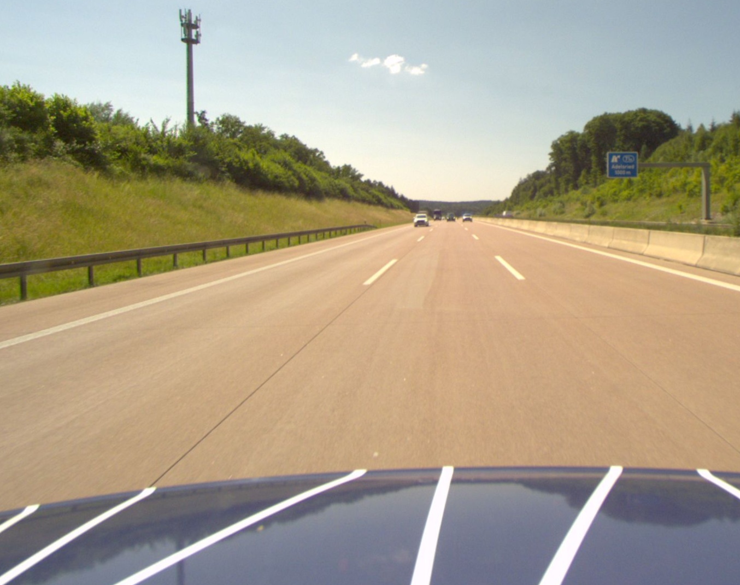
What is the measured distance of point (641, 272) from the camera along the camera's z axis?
11.7m

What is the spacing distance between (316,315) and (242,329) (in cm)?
131

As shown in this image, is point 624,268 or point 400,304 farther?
point 624,268

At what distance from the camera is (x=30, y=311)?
432 inches

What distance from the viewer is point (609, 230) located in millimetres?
18689

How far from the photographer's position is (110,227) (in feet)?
74.3

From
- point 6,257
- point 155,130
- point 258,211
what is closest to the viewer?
point 6,257

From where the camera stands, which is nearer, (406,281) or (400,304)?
(400,304)

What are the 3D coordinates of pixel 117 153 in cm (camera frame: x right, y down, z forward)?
(-1451, -836, 3126)

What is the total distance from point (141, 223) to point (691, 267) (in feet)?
73.2

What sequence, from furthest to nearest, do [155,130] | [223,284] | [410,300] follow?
[155,130] → [223,284] → [410,300]

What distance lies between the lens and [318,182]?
75003 millimetres

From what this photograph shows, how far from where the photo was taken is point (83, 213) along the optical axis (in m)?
23.1

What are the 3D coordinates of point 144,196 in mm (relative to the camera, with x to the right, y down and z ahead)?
(-12472, -5657, 30188)

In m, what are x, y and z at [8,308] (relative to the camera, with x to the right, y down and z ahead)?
(-7.41, 0.20, 12.03)

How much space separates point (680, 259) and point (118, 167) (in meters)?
31.9

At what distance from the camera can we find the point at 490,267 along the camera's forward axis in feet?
47.0

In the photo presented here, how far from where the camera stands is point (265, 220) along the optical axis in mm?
39706

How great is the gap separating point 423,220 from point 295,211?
20.3 metres

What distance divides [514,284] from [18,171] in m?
22.8

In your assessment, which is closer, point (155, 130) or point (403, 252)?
point (403, 252)

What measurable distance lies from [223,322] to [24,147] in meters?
22.6

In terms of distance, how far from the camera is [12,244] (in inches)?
654
